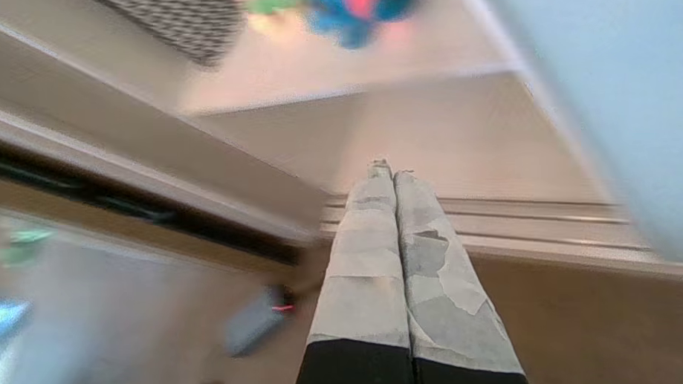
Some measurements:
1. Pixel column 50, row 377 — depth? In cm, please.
193.5
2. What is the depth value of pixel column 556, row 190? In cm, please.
86.9
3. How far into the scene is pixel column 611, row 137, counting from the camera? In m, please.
0.364
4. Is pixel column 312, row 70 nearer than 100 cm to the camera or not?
yes
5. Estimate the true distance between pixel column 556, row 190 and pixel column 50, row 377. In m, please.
2.057
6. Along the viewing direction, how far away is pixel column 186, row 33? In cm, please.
82.2
